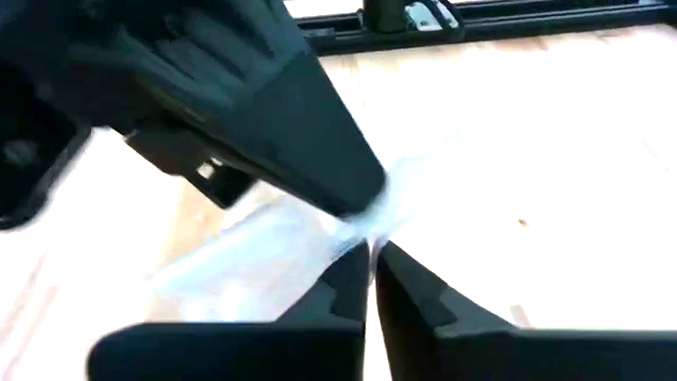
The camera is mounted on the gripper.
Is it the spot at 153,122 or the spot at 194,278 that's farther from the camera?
The spot at 194,278
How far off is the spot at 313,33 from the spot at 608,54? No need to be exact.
About 34 cm
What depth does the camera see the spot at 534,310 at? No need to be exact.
About 21 cm
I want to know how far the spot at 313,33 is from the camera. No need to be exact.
About 41 cm
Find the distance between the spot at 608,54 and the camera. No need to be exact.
About 39 cm
